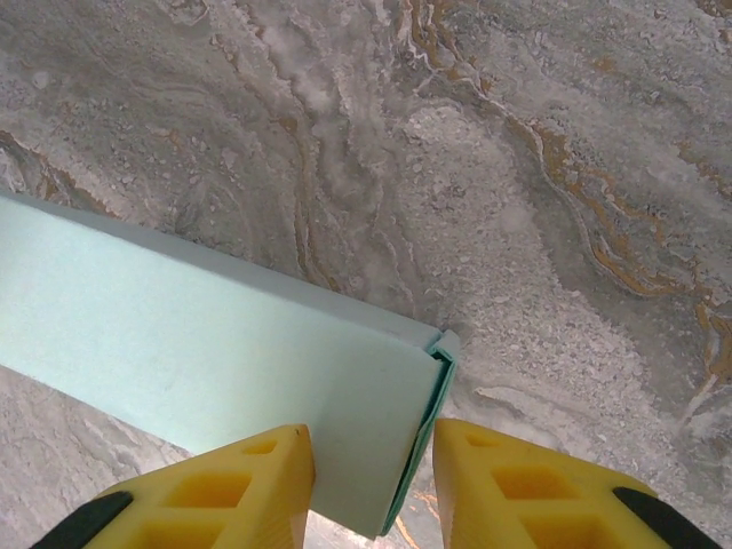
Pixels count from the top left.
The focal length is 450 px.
Along the camera's viewing axis, the spot at pixel (670, 421) is 17.3 cm out.
The spot at pixel (691, 321) appears at a camera distance of 17.4 cm.
The spot at pixel (399, 88) and the spot at pixel (691, 321) sit about 15.6 cm from each other.
